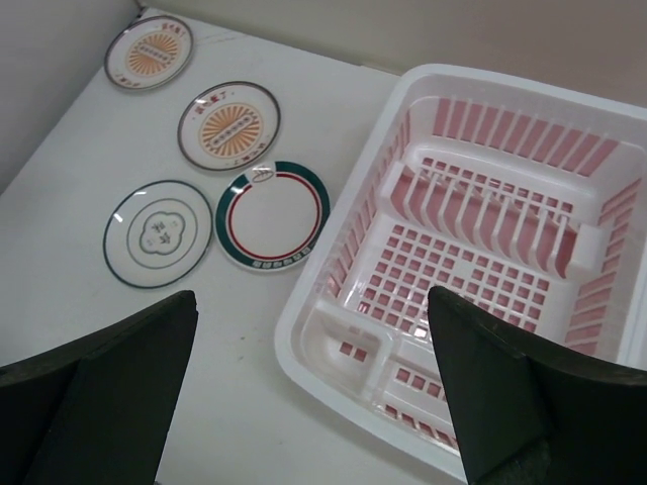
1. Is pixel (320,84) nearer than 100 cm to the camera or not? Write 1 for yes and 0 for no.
1
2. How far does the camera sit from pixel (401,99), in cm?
47.5 cm
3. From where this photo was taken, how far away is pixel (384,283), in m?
0.536 m
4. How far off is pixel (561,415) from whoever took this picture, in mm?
65 mm
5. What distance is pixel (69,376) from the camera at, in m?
0.076 m
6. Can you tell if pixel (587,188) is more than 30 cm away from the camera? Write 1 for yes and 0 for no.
1
